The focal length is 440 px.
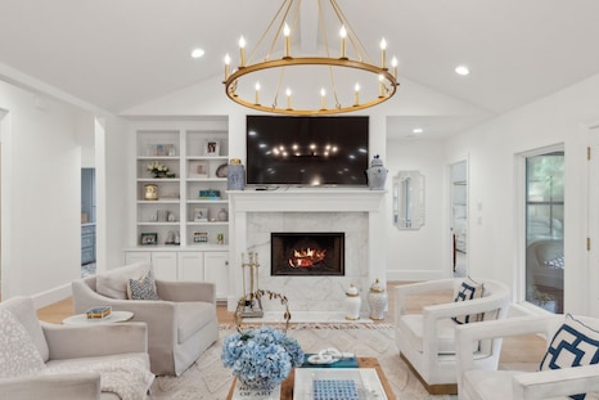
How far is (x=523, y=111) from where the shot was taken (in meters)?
4.61

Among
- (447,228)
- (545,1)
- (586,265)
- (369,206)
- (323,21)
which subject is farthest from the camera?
(447,228)

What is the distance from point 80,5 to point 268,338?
278cm

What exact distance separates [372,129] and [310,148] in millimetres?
789

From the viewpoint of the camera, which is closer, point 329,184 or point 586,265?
point 586,265

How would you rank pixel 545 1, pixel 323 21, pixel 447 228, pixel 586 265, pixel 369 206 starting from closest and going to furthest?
pixel 545 1 < pixel 586 265 < pixel 323 21 < pixel 369 206 < pixel 447 228

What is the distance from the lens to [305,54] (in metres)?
5.51

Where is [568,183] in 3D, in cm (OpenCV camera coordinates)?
(240, -15, 383)

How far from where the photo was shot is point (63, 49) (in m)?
3.71

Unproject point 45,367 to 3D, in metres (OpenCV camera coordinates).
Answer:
(-1.37, 0.90, 2.37)

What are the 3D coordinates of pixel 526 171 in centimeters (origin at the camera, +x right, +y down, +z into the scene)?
(251, -31, 477)

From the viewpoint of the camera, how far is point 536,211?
4.57 m

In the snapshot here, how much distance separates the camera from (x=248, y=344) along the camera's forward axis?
2055 millimetres

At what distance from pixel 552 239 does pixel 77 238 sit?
6.27 meters

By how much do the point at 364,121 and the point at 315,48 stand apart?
109 centimetres

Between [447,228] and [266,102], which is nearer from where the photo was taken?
[266,102]

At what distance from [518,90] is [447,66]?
2.40 ft

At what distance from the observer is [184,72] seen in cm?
499

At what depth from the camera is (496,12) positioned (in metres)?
3.23

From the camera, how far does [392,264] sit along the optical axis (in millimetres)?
7182

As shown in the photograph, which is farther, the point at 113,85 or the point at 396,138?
the point at 396,138

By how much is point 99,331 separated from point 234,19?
3.03 m

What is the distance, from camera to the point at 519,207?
15.7 feet
